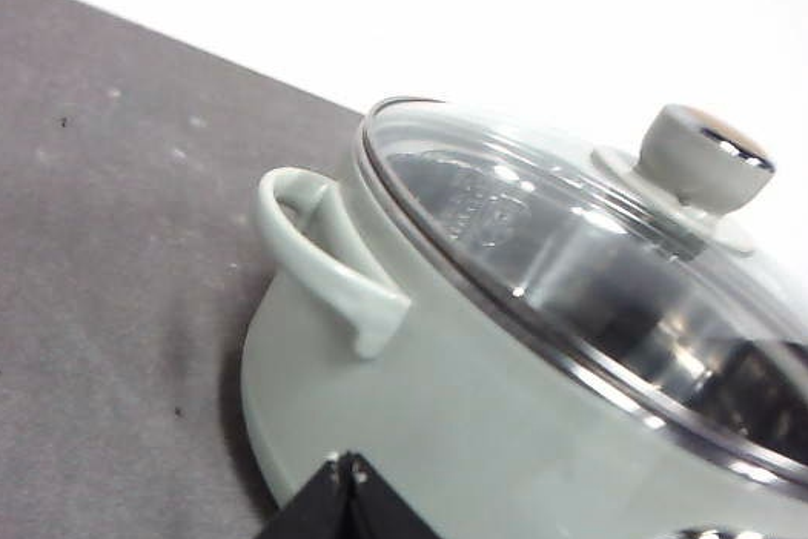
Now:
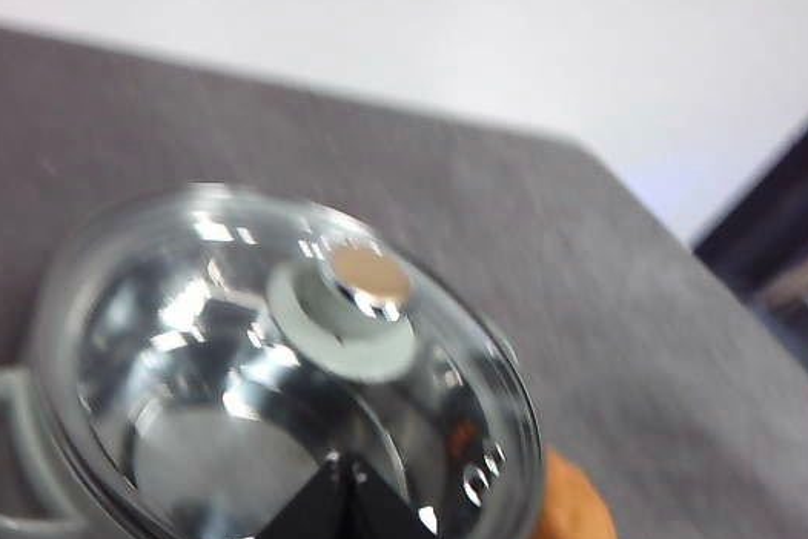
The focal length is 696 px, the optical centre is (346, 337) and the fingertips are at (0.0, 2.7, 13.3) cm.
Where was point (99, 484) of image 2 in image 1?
[434, 244]
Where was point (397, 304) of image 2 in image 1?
[761, 158]
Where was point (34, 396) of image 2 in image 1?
[358, 185]
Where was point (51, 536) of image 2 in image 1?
[374, 305]
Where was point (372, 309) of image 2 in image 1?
[735, 155]
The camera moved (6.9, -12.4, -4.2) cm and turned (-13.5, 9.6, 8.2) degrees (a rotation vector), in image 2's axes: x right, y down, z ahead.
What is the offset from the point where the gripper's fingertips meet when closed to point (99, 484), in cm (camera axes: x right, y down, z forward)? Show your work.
Same point in image 1: (434, 244)
Lens distortion: small
With the camera's turn undone = (434, 244) rotated by (13.5, -9.6, -8.2) degrees = (291, 66)
Disparity in y = 66 - 484 = -418 px
Pixels from centre = 66 - 337 = -271 px
Depth = (focal length * move down - pixels from centre * move ahead) / disparity = (696 * (-12.4) - (-271) * (-4.2)) / (-418) = (-8630.4 - 1138.2) / (-418) = -9768.6 / (-418) = 23.4 cm
Right of the camera = (x - centre x) * depth / focal length = (99 - 346) * 23.4 / 696 = -8.3 cm
Down from the camera = (y - centre y) * depth / focal length = (484 - 337) * 23.4 / 696 = 4.9 cm
Offset = (right, down, depth) - fingertips = (-8.3, 4.9, 23.4) - (0.0, 2.7, 13.3) = (-8.3, 2.2, 10.1) cm
Between the fingers? no
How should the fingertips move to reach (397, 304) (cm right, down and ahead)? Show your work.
Same point in image 1: (761, 158)
Lens distortion: small
With the camera's turn undone = (761, 158) rotated by (13.5, -9.6, -8.2) degrees = (607, -61)
Disparity in y = -61 - 304 = -365 px
Pixels from centre = -61 - 337 = -398 px
Depth = (focal length * move down - pixels from centre * move ahead) / disparity = (696 * (-12.4) - (-398) * (-4.2)) / (-365) = (-8630.4 - 1671.6) / (-365) = -10302 / (-365) = 28.2 cm
Right of the camera = (x - centre x) * depth / focal length = (397 - 346) * 28.2 / 696 = 2.1 cm
Down from the camera = (y - centre y) * depth / focal length = (304 - 337) * 28.2 / 696 = -1.3 cm
Offset = (right, down, depth) - fingertips = (2.1, -1.3, 28.2) - (0.0, 2.7, 13.3) = (2.1, -4.0, 14.9) cm
Between the fingers? no
